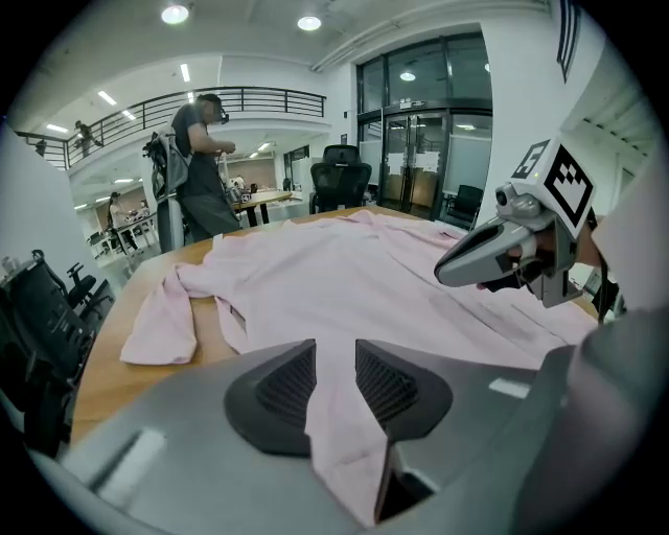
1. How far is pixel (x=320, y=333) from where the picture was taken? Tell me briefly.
15.4 cm.
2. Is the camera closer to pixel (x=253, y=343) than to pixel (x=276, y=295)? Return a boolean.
True
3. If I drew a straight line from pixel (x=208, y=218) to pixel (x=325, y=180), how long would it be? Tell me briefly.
Straight line: 95.4 cm.
